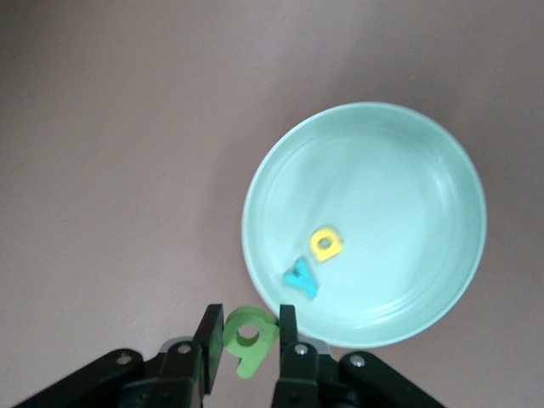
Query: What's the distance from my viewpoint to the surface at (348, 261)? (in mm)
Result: 287 mm.
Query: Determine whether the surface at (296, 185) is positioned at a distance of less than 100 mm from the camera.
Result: no
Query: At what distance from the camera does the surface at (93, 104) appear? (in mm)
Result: About 272 mm from the camera.
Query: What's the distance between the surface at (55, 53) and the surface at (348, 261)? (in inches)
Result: Somewhere around 11.8 in.
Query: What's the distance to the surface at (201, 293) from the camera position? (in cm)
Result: I'd say 28.9 cm.
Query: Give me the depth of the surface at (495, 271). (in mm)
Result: About 296 mm from the camera.
